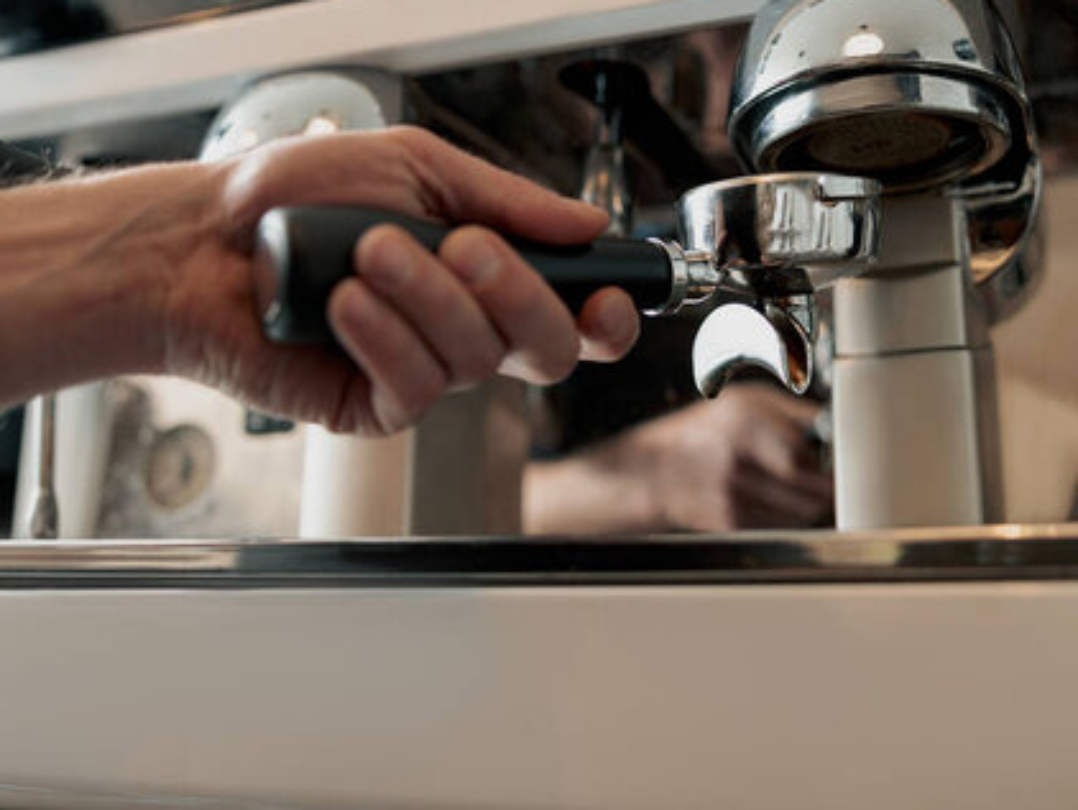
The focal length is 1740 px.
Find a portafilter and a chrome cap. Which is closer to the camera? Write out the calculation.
Portafilter: pixel (655, 272), depth ~ 54.3 cm
Chrome cap: pixel (880, 83), depth ~ 63.8 cm
Comparison: 54.3 < 63.8
Answer: portafilter
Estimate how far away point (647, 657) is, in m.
0.518
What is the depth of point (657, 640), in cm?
51.9
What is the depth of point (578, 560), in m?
0.538
